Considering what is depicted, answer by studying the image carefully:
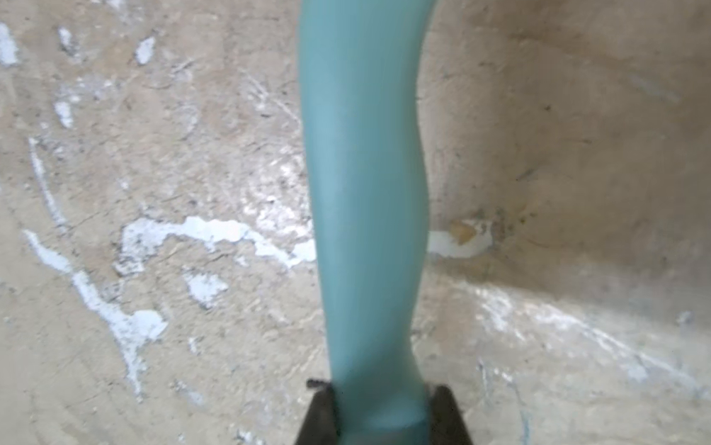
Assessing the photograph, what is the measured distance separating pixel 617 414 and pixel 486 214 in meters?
0.060

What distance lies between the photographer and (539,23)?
9.2cm

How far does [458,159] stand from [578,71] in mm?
31

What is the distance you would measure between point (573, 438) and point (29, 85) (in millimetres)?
184

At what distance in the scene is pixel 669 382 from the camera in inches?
4.64

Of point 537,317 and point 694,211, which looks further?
point 537,317

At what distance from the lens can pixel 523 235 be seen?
114 millimetres

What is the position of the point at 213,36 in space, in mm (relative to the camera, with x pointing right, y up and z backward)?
(-36, 45, -118)

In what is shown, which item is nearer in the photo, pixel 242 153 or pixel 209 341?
pixel 242 153

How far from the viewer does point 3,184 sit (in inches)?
6.67

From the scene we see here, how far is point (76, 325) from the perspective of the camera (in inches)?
7.43

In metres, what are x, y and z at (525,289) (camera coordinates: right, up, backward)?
(0.042, -0.015, -0.120)

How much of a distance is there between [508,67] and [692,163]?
0.136 feet

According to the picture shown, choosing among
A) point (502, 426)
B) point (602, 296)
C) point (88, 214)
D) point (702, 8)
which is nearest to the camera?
point (702, 8)

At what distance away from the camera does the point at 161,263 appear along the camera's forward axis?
0.159 metres

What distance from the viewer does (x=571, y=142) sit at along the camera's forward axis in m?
0.101

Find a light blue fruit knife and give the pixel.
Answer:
(365, 133)

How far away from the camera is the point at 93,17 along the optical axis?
128 millimetres
